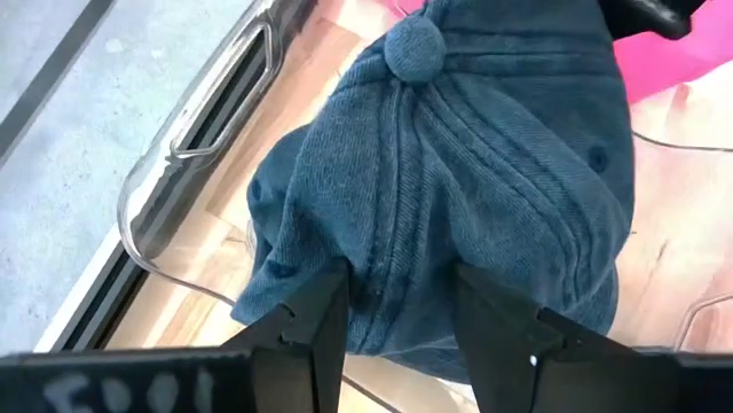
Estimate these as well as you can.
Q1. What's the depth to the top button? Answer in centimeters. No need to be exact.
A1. about 10cm

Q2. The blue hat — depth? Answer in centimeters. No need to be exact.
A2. about 10cm

